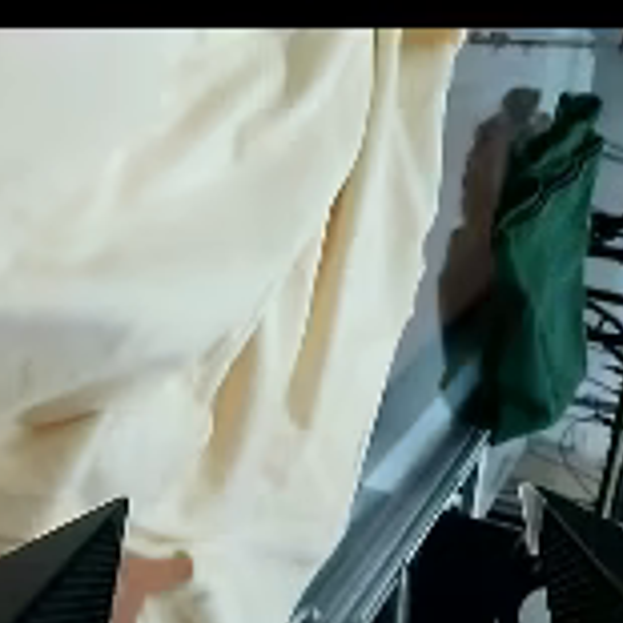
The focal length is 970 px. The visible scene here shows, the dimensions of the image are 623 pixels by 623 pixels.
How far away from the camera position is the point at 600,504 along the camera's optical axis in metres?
2.88

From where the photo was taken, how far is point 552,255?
2.917ft

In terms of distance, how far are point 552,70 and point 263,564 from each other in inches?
22.81

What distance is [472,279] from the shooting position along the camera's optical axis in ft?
2.65

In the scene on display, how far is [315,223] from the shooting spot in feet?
1.54

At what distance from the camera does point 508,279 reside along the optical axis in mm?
817

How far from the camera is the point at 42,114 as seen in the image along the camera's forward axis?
11.12 inches

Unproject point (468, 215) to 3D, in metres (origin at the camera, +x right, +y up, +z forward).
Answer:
(0.121, 0.075, 0.753)

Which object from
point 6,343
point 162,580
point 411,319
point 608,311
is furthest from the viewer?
point 608,311

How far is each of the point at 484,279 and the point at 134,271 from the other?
0.54 metres

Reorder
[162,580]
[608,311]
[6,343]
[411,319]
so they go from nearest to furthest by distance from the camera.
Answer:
[6,343] → [162,580] → [411,319] → [608,311]

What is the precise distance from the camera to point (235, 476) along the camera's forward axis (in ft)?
1.47

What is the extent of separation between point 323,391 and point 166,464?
15.4 cm

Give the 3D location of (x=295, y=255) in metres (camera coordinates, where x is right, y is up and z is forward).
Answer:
(-0.007, 0.026, 0.456)

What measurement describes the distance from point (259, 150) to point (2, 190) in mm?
150

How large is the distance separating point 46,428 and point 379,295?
28.3 cm

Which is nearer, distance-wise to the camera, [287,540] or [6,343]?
[6,343]

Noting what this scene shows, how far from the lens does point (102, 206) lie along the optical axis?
1.042 feet

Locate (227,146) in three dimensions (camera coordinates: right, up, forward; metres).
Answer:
(-0.033, 0.064, 0.382)

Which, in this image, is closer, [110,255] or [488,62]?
[110,255]

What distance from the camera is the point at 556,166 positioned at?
838mm

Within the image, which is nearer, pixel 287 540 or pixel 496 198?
pixel 287 540

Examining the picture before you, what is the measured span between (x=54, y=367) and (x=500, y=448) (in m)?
0.78
